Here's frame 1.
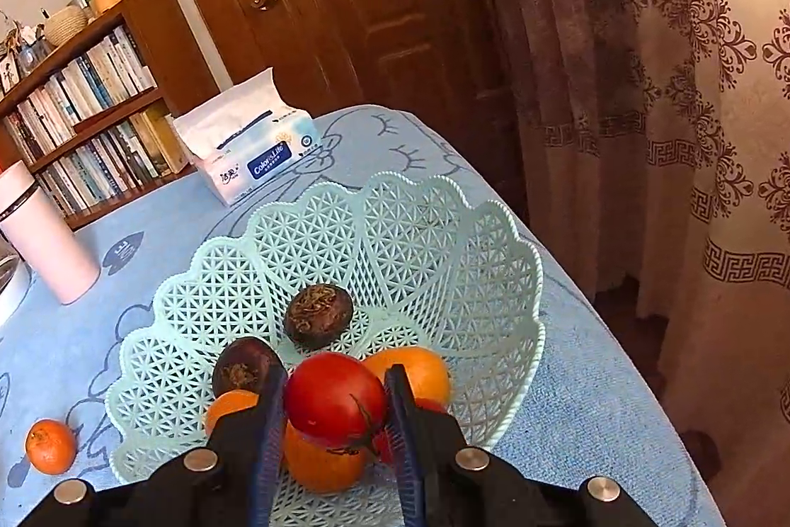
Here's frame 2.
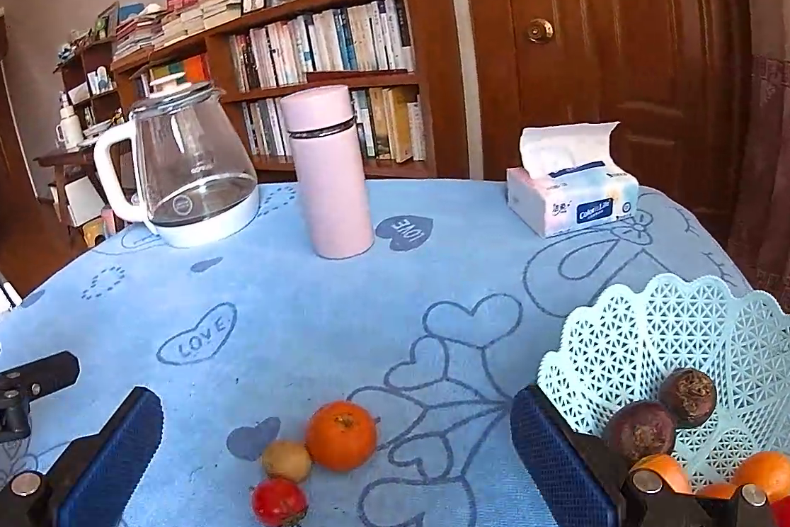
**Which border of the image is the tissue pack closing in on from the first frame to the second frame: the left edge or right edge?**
Right edge

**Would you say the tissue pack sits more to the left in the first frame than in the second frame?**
Yes

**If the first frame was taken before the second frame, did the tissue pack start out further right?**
No

